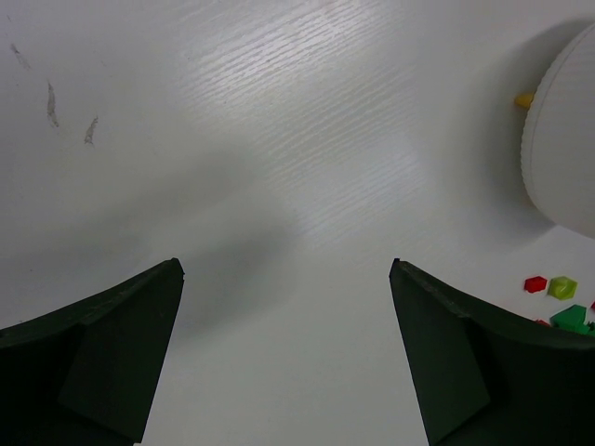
> If I'm looking through this camera, how far away is the spot at x=500, y=75? In cm, please. Tell me briefly.
Maybe 22.8cm.
> How far apart, point to point, are the spot at x=155, y=128 and the spot at x=62, y=98? In cm, please. Tell me briefly.
That's roughly 3.8cm.
> dist the spot at x=426, y=250 to the spot at x=305, y=208? In cm, please. Tell me briefly.
It comes to 10.0cm.
